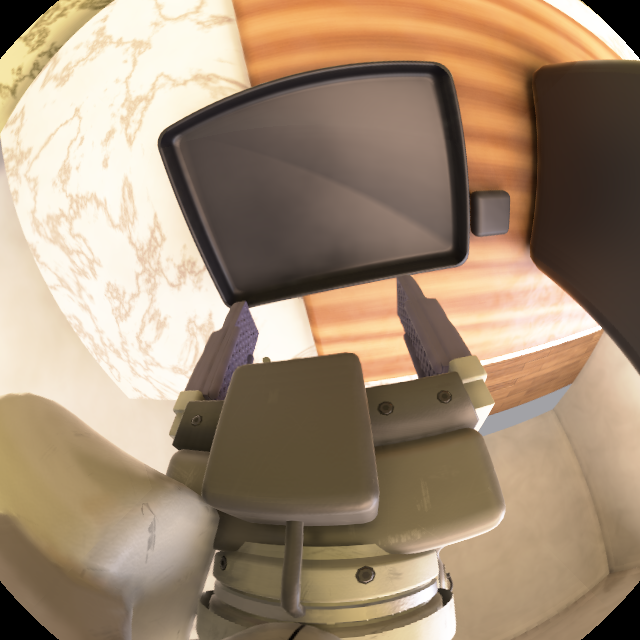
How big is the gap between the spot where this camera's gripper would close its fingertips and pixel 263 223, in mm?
119

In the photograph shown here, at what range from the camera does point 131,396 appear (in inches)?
18.62

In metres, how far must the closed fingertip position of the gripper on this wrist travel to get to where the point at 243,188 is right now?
0.140

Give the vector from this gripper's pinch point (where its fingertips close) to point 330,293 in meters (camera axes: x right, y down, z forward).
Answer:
(0.010, -0.021, 0.117)

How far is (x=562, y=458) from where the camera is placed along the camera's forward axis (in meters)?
1.888

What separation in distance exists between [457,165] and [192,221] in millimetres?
250

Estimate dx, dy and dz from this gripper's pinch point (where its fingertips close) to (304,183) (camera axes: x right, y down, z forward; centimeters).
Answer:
(-1.6, -11.3, 4.1)

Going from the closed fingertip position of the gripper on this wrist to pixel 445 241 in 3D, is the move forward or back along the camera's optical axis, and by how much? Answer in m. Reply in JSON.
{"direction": "forward", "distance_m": 0.071}

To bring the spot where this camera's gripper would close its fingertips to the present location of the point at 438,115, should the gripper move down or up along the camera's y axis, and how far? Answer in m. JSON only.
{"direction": "up", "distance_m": 0.175}

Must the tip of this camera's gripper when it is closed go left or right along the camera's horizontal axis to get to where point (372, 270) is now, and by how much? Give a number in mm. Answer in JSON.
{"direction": "right", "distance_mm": 51}

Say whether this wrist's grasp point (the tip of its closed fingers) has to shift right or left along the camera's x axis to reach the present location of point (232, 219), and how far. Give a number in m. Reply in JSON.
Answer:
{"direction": "left", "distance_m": 0.087}

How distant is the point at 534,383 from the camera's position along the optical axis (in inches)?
78.46

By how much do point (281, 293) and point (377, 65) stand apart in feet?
0.761

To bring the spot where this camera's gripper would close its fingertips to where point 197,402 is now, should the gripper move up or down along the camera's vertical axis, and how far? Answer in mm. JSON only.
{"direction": "down", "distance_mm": 38}

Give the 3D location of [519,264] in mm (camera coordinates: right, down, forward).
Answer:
(257, -71, 243)

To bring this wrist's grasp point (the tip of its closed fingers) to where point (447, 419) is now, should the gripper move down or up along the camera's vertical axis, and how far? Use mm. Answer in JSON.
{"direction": "down", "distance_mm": 36}

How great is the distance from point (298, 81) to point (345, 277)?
190mm

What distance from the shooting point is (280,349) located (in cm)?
36.2

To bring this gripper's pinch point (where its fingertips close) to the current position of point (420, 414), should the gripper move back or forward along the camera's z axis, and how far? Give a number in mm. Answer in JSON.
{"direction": "back", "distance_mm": 97}

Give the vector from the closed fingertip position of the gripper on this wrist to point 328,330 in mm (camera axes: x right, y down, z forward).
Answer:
(9, 22, 149)
